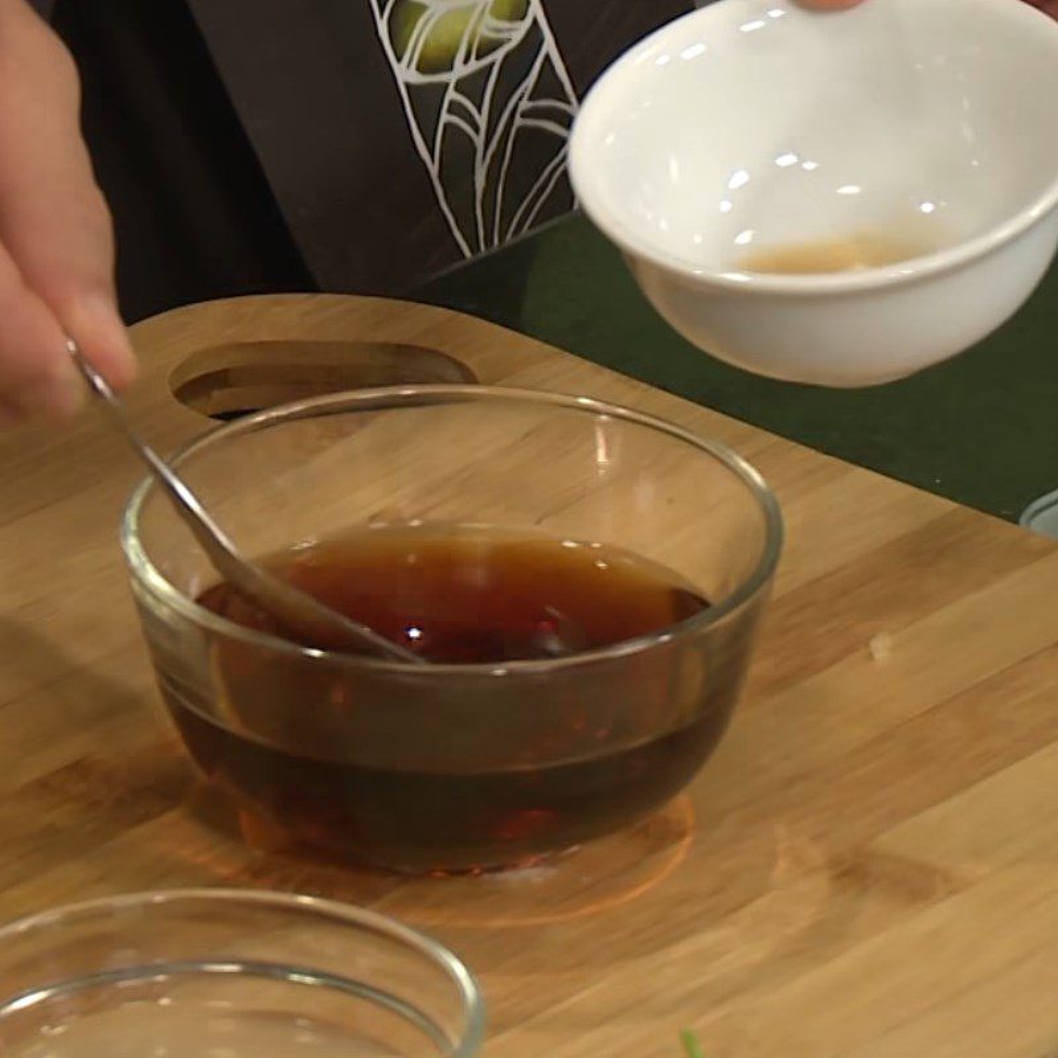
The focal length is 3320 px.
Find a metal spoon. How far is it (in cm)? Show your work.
Position in the image: (230, 561)
Edge pixels: (66, 347), (418, 664)
Apparent size = √((418 - 66)² + (664 - 347)²) = 474 px
Real size ≈ 10.3 cm
Distance from the camera = focal length · real size / apparent size = 3320 · 10.3 / 474 = 72.1 cm
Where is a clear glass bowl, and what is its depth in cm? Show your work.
Position in the image: (456, 720)
Edge pixels: (150, 646), (763, 598)
Apparent size = √((763 - 150)² + (646 - 598)²) = 615 px
Real size ≈ 13.0 cm
Distance from the camera = focal length · real size / apparent size = 3320 · 13.0 / 615 = 70.2 cm
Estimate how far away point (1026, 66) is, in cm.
82.7
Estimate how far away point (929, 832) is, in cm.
71.9
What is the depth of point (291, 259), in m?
1.115
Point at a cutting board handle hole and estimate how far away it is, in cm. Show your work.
Position in the image: (302, 372)
Edge pixels: (169, 382), (463, 364)
Apparent size = √((463 - 169)² + (382 - 364)²) = 295 px
Real size ≈ 8.2 cm
Distance from the camera = focal length · real size / apparent size = 3320 · 8.2 / 295 = 92.3 cm
